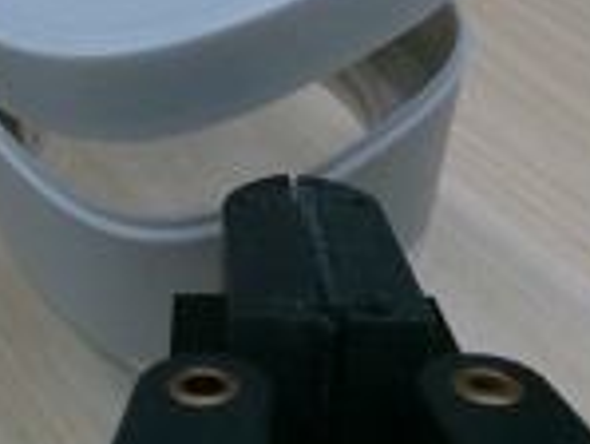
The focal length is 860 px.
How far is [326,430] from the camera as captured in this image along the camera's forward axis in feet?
0.27

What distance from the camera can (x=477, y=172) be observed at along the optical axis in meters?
0.25

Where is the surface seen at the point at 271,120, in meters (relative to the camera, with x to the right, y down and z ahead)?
(-0.008, -0.031, 0.260)

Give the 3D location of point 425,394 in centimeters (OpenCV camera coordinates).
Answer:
(1.1, 1.4, 7.4)

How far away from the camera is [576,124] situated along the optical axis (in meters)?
0.26

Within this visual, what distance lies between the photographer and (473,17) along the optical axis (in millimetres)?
293

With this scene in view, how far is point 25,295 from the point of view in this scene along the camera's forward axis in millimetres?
219

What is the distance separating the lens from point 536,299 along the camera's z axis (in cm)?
22.5

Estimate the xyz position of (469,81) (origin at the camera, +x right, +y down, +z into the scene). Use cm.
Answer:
(5.4, -4.4, 27.4)

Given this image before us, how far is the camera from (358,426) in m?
0.08

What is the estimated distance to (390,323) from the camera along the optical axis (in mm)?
80

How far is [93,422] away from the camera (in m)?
0.20
